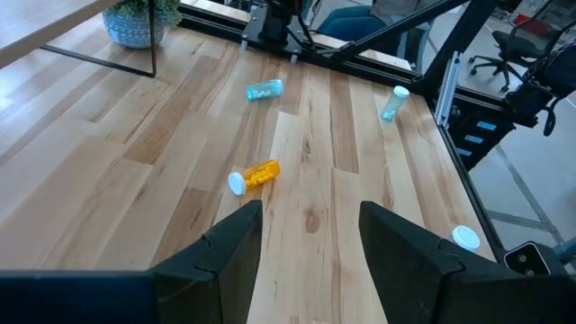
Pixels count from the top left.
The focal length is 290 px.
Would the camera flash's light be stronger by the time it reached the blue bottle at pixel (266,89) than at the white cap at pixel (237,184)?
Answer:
No
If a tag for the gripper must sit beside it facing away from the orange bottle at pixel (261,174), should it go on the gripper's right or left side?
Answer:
Right
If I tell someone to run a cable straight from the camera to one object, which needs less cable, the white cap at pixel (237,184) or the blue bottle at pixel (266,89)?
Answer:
The white cap
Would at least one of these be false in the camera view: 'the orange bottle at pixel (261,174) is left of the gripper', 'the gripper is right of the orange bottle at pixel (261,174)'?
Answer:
No
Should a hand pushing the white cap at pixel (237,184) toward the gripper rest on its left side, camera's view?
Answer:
Yes
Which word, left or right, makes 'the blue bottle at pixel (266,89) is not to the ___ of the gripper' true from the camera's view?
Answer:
Right
